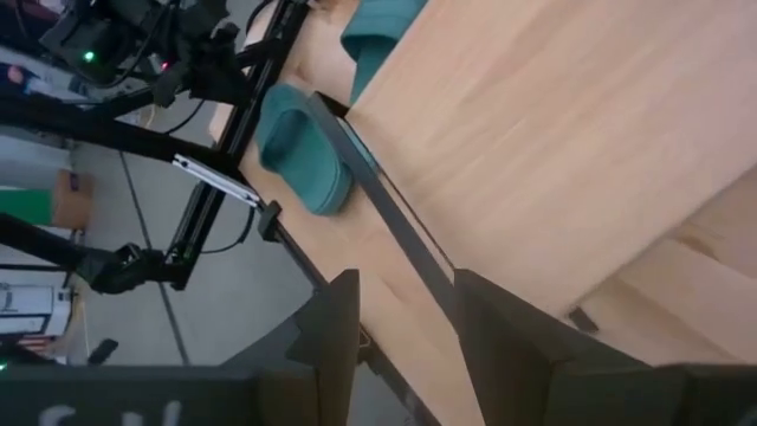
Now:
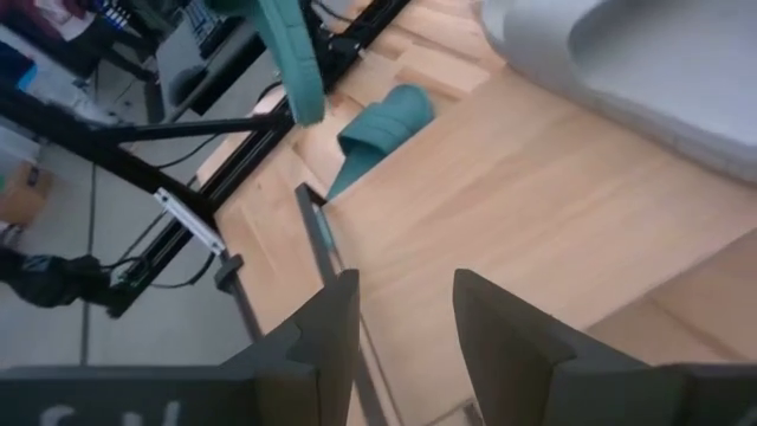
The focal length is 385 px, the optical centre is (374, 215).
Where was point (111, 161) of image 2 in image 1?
[118, 138]
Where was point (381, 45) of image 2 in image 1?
out of view
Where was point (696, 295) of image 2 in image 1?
out of view
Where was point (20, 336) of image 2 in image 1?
[118, 321]
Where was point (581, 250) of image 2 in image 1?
[715, 63]
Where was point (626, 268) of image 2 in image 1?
out of view
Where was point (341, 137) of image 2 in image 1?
[345, 39]
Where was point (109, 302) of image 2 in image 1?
[168, 277]
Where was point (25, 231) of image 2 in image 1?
[86, 233]
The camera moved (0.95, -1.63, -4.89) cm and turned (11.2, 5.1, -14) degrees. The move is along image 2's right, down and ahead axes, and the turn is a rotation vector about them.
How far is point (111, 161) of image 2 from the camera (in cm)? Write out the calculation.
Same point in image 1: (118, 138)
Lens distortion: small
With the camera's turn undone = (118, 138) rotated by (-11.2, -5.1, 14) degrees = (95, 146)
Shift in x = 95 - 111 = -16 px
Pixels from centre = 95 - 374 = -279 px
Depth = (focal length * move right - pixels from centre * move ahead) / shift = (385 * 0.95 - (-279) * (-4.89)) / (-16) = (365.75 - 1364.31) / (-16) = -998.56 / (-16) = 62.4 cm
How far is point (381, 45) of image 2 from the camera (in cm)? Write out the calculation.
Same point in image 1: out of view, so can't triangulate
Estimated depth ~ 70.6 cm
